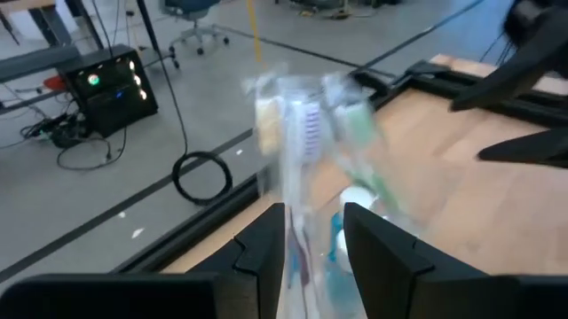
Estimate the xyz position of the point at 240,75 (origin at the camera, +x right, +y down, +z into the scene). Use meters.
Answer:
(-0.424, -0.795, 2.632)

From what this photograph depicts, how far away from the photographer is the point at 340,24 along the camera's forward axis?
357.0cm

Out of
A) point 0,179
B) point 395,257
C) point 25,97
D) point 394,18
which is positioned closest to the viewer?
point 395,257

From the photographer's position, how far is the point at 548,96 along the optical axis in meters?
0.43

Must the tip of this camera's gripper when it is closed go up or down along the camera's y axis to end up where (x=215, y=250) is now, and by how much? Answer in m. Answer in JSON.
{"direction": "down", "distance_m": 0.069}

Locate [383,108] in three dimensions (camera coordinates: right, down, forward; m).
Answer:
(0.157, -0.087, 0.463)

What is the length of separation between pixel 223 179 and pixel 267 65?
159.4 centimetres

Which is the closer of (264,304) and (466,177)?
(264,304)

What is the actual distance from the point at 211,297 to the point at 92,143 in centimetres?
235.2

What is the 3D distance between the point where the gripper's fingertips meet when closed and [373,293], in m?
0.04

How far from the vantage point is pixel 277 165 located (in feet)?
0.52

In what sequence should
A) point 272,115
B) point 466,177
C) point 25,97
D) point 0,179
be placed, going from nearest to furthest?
1. point 272,115
2. point 466,177
3. point 0,179
4. point 25,97

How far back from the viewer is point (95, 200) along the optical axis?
60.95 inches

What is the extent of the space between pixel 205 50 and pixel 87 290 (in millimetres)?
3497

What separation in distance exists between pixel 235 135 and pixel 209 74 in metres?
1.08

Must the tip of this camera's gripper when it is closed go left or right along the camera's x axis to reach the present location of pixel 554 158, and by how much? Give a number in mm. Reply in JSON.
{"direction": "right", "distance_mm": 151}

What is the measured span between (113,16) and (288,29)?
1.91 metres

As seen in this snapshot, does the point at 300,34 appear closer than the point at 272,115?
No

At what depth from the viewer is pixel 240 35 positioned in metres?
3.54

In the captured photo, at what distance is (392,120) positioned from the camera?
1.435ft

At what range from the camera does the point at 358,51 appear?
2.87 m

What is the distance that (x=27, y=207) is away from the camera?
5.087 feet

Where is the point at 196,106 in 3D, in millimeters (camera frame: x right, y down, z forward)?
(-704, -437, 2250)

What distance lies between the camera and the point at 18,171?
1803 millimetres

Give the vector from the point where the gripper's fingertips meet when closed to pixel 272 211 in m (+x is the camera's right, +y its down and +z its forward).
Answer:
(-0.015, -0.003, -0.013)

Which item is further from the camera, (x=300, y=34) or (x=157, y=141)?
(x=300, y=34)

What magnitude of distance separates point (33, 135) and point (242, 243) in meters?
2.71
